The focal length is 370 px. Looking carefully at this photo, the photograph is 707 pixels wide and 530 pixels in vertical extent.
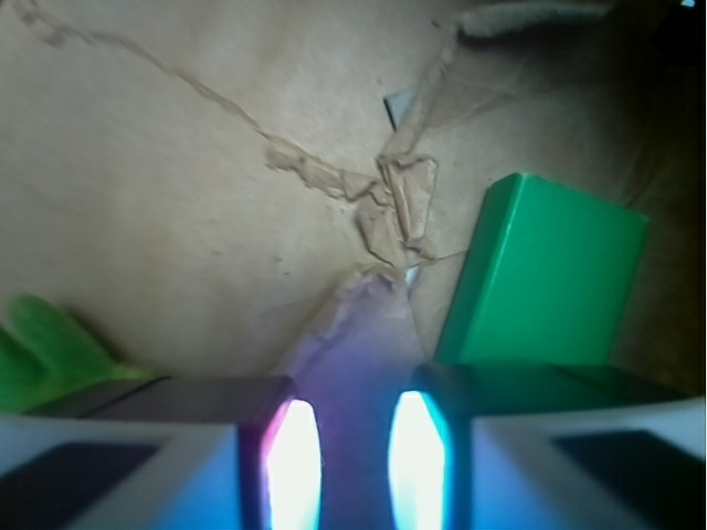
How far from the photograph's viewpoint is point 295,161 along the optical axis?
0.09 meters

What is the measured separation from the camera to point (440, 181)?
0.09m

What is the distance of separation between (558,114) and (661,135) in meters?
0.03

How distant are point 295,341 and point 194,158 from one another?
49mm

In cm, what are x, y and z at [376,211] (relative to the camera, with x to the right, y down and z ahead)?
(1.0, -1.4, 8.7)

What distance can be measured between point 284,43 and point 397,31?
0.03 m

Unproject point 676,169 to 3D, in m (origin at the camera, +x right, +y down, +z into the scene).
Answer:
(0.092, -0.027, 0.088)

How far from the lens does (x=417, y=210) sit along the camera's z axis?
87mm

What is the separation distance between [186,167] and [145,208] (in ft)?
0.04

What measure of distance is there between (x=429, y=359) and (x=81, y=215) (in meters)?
0.09

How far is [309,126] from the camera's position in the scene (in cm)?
8.6

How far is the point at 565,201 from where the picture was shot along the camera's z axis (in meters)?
0.08

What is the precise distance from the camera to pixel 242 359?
0.09 m

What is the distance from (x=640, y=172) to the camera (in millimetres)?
90

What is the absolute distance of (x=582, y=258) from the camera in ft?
0.26

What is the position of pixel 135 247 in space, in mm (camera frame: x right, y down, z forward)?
(-46, -5, 82)

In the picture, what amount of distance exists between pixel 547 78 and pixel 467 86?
0.073 feet

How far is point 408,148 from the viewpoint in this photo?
0.286ft
